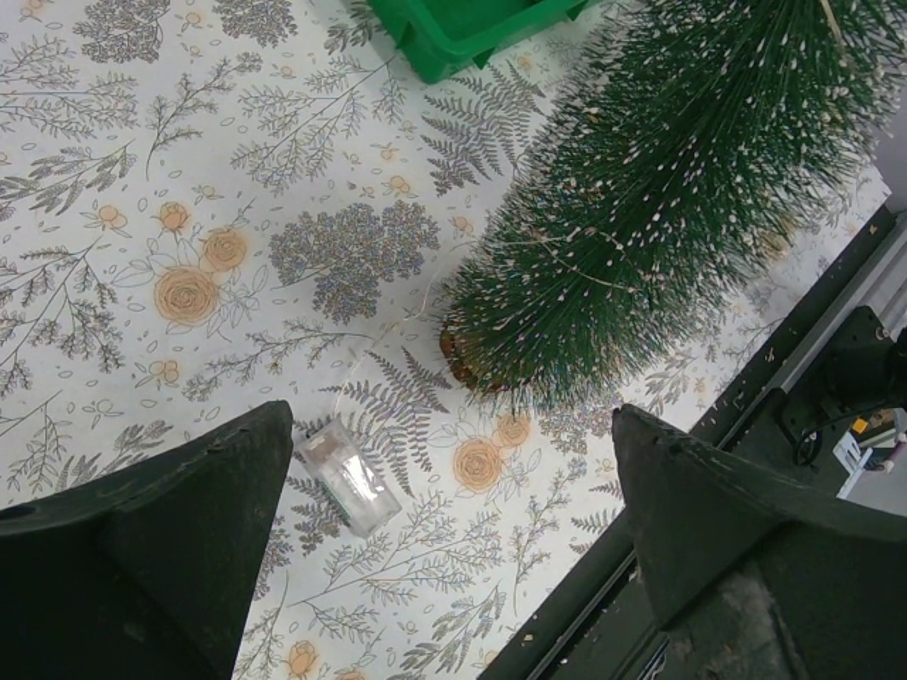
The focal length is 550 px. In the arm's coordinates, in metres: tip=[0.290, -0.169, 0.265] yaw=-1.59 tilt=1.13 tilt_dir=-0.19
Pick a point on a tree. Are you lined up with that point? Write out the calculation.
Tree: at (706, 121)
Spot straight below the gripper: (326, 451)
Gap right in the picture ~ 0.051 m
Gap up in the picture ~ 0.072 m
Picture right, in the arm's axes = (cos(yaw), sin(yaw)) = (cos(-1.59), sin(-1.59)) = (-0.019, -1.000)
Picture up, in the arm's axes = (-sin(yaw), cos(yaw)) = (1.000, -0.019)
Move = gap right * picture right + gap up * picture up = 0.051 * (-0.019, -1.000) + 0.072 * (1.000, -0.019) = (0.071, -0.052) m
Goal = tip + move = (0.290, -0.169) + (0.071, -0.052) = (0.361, -0.221) m
Distance to move = sqrt(0.071**2 + (-0.052)**2) = 0.088 m
Lined up (within 0.02 m)? 0.088 >= 0.02, so no
